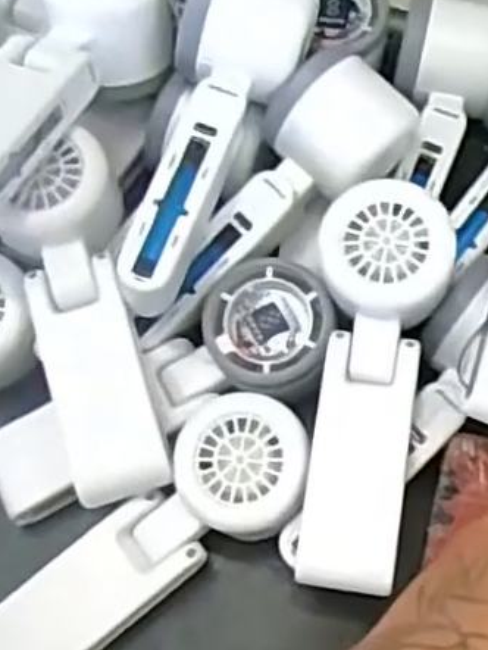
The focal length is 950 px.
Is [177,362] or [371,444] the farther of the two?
[177,362]

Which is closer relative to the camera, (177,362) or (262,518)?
(262,518)

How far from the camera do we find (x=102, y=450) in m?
0.402

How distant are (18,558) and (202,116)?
21.1cm

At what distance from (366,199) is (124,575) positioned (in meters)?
0.187

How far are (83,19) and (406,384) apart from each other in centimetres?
21.6

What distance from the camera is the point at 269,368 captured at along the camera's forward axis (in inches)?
16.29

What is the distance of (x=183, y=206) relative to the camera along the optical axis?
397 mm

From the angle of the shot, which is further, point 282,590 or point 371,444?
point 282,590

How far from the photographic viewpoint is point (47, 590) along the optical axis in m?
0.408

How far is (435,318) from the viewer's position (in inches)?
16.69

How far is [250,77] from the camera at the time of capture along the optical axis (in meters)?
0.421

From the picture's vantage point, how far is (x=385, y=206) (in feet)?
1.292

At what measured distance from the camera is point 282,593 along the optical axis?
43.6 cm

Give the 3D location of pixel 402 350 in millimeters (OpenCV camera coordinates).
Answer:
(66, 11, 394)

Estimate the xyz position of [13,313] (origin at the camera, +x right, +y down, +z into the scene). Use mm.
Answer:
(-100, -5, 426)

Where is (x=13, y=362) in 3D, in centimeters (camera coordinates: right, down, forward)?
(-10.0, 1.6, 42.6)

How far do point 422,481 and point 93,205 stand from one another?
18.7 centimetres

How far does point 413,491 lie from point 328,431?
4.9cm

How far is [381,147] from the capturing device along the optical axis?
420mm

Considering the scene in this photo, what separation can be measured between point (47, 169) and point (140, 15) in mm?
86
